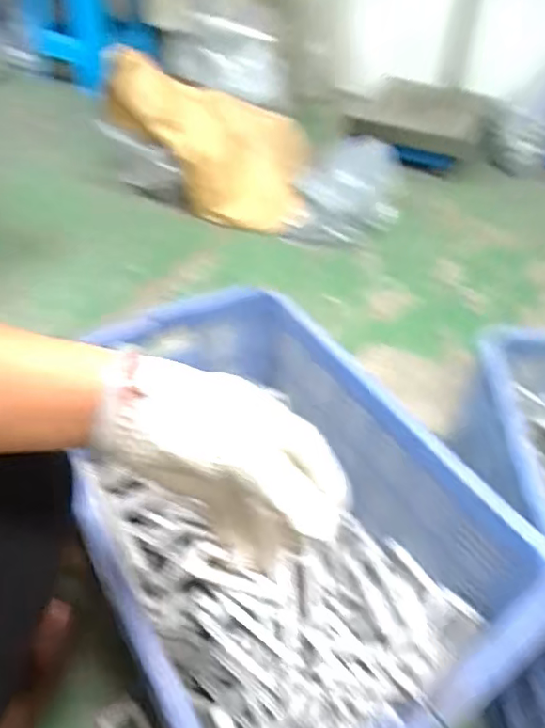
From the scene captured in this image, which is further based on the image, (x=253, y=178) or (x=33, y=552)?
(x=253, y=178)

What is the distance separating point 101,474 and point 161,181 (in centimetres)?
100.9

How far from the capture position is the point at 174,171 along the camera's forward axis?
1471 mm

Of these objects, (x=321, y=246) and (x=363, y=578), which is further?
(x=321, y=246)

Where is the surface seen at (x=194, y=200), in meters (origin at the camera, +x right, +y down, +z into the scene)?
(-0.213, -0.443, 1.537)

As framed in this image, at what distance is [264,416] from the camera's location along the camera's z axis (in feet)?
1.08

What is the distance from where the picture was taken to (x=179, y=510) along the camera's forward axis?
2.435 feet

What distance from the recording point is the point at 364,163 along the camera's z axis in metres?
1.54

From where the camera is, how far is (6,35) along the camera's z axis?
6.718 feet

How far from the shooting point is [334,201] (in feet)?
5.03

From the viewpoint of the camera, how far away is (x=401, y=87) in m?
1.70

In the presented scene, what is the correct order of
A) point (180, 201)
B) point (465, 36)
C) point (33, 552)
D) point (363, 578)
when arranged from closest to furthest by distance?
point (33, 552)
point (363, 578)
point (180, 201)
point (465, 36)

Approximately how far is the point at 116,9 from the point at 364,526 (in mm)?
2287

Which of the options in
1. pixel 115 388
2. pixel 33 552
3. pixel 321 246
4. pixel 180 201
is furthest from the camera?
pixel 180 201

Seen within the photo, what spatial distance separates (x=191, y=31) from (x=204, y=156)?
0.75 meters

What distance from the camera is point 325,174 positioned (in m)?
1.49

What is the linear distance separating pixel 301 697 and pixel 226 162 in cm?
125.7

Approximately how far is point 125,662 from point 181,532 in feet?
0.54

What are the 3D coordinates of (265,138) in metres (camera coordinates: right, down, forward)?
(-0.018, -0.584, 1.467)

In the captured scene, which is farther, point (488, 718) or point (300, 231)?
point (300, 231)

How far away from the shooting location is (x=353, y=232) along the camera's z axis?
141.0 cm

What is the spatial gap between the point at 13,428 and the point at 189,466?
3.58 inches

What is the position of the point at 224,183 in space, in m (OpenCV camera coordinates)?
(-0.127, -0.474, 1.489)
